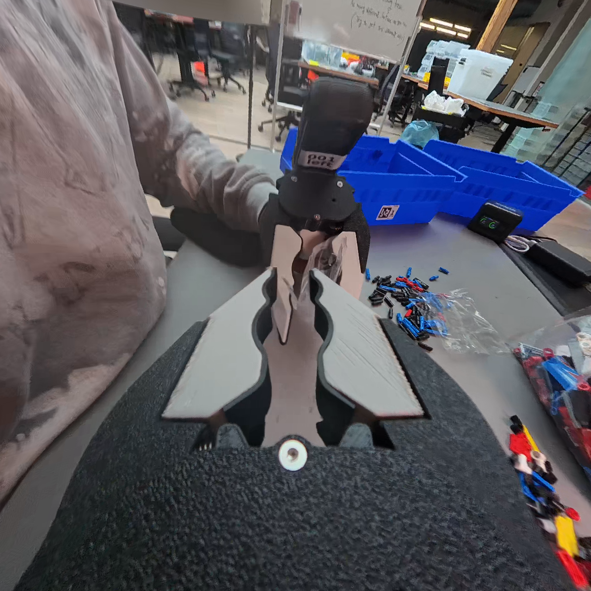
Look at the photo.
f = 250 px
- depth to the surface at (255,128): 3.2 metres
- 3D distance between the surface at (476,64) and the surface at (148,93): 4.6 metres
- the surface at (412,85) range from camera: 4.4 metres
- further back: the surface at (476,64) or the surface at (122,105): the surface at (476,64)
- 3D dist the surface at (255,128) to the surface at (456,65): 2.8 metres
